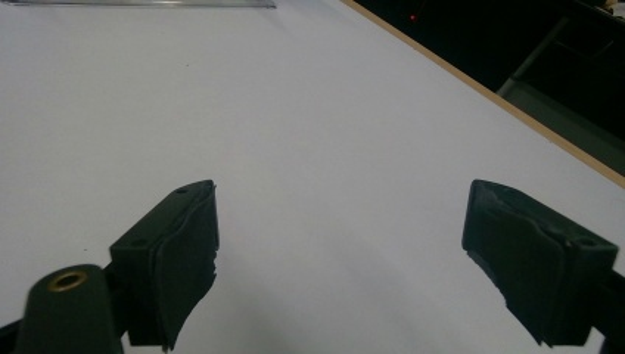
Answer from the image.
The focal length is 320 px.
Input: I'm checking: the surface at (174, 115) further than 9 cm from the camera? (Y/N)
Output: Y
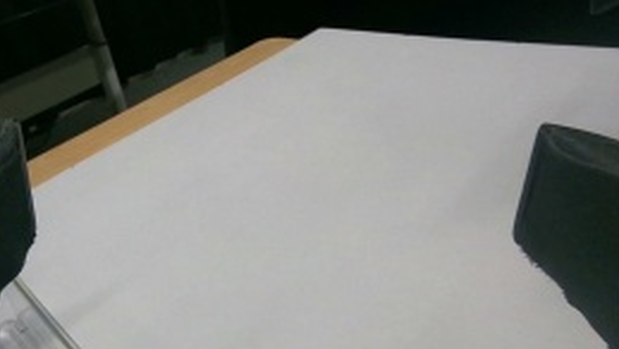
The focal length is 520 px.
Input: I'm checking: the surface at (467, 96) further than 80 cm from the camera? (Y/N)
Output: N
